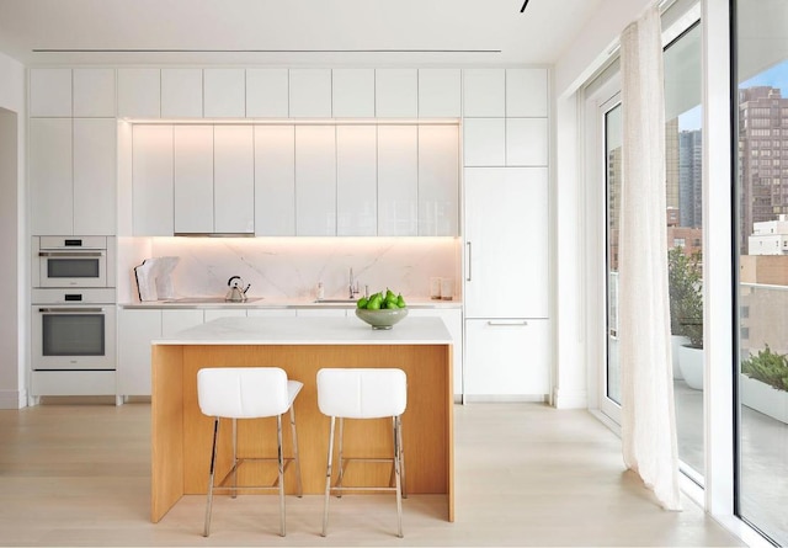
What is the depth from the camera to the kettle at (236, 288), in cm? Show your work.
Edges: (238, 275), (238, 302)
Physical size across the view ≈ 25.2 cm
Size in pixels = 302 − 275 = 27 px
Focal length ≈ 610 px
Distance = focal length × physical size ÷ size in pixels = 610 × 25.2 ÷ 27 = 569.3 cm
